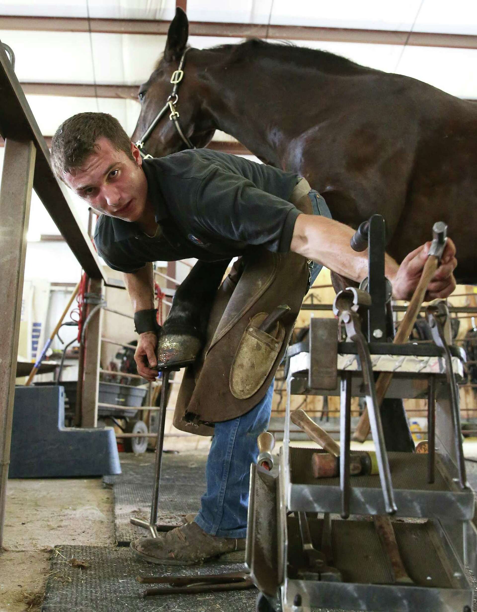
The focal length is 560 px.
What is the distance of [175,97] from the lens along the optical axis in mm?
2525

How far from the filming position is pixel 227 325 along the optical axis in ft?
4.94

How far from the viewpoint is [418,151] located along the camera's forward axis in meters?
1.95

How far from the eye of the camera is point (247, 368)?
4.75ft

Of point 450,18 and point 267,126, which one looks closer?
point 267,126

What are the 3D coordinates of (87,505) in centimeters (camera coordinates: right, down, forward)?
(-60, 80, 224)

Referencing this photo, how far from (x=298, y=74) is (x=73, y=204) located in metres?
1.14

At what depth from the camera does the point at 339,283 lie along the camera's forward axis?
6.55ft

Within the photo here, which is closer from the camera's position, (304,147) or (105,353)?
(304,147)

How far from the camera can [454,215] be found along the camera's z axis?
192 centimetres

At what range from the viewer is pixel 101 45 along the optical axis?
5.92 m

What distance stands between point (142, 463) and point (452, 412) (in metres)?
3.34

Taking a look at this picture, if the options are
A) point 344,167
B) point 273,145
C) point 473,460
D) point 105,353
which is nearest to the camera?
point 344,167

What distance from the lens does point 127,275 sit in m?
2.01

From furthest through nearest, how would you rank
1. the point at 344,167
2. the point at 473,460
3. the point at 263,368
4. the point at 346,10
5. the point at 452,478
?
the point at 346,10 → the point at 473,460 → the point at 344,167 → the point at 263,368 → the point at 452,478

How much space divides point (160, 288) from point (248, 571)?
12.9 feet

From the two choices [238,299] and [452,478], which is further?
[238,299]

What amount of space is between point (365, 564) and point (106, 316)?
9.28 meters

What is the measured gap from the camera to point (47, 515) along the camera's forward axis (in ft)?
6.69

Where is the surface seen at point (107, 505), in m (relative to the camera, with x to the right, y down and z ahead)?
(-0.53, 0.81, 2.26)

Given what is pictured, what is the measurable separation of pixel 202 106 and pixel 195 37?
3875 mm

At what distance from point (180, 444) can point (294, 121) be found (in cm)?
514

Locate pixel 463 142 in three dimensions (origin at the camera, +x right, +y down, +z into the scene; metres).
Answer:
(0.78, -0.56, 1.94)
